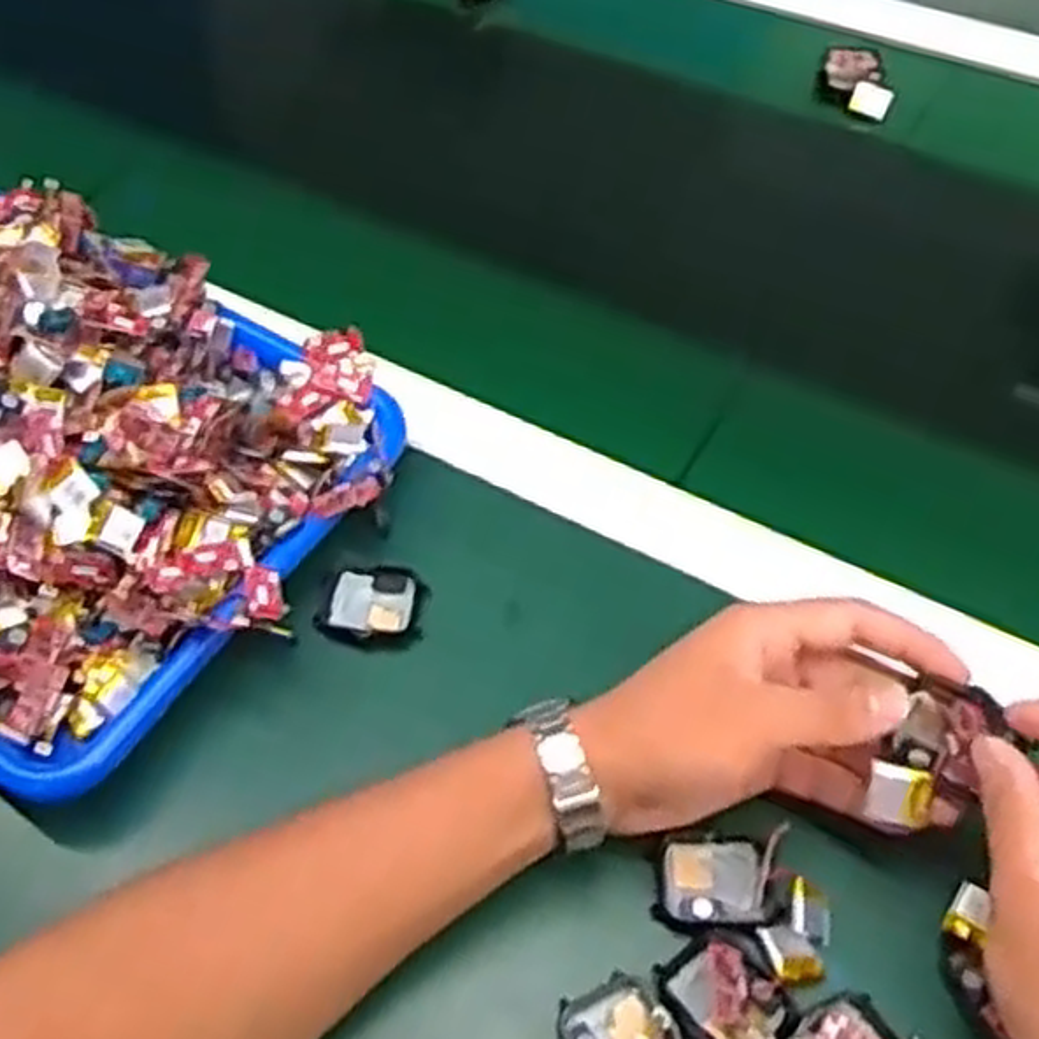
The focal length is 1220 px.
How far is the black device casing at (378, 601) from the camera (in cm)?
56.2
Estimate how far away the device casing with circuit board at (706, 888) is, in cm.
47.3
